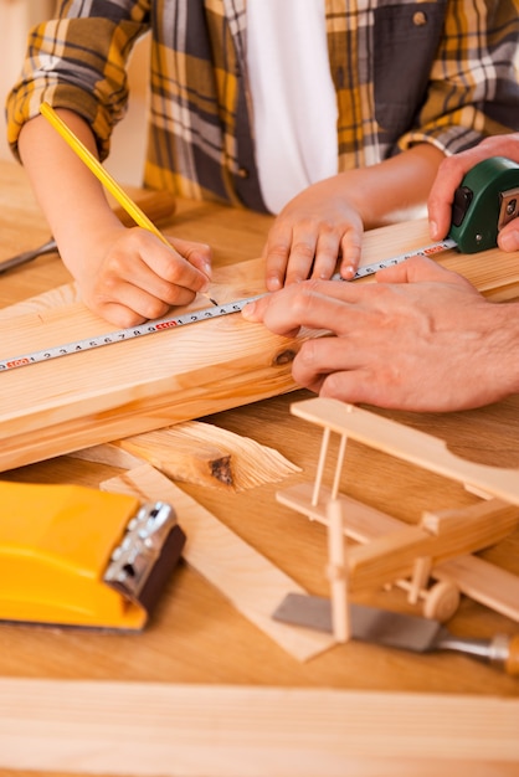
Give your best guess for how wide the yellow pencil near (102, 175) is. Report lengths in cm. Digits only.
0.7

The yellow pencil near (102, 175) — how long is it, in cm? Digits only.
17.7

